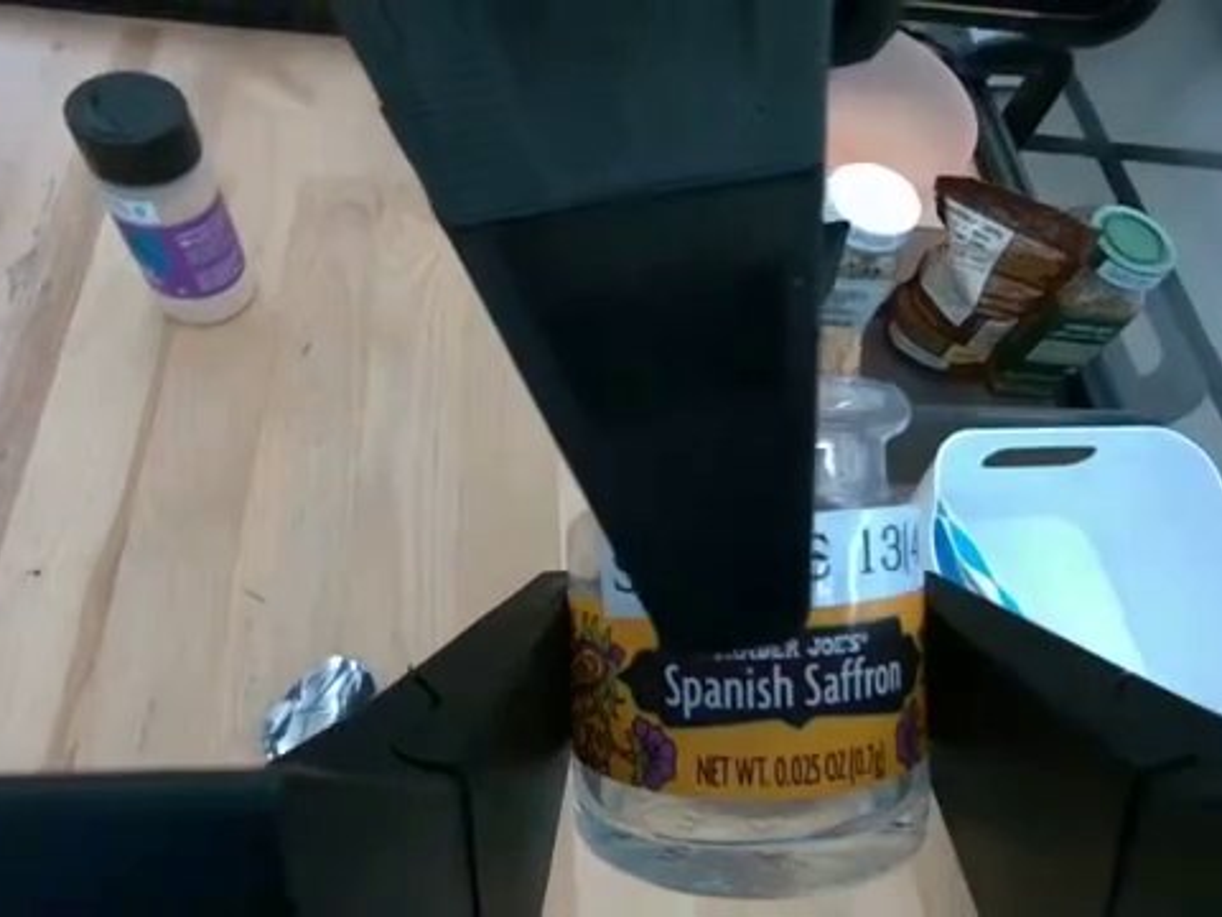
Q: Please work out how wide the bottle @ column 128, row 115 is. Answer in centimeters.
A: Approx. 4.4 cm.
Q: Roughly how long would you say the bottle @ column 128, row 115 is in centimeters?
A: Approx. 11.4 cm.
Q: Quick check: how far is the bottle @ column 128, row 115 from the packet @ column 1011, row 255 in centimeters?
A: Approx. 38.5 cm.
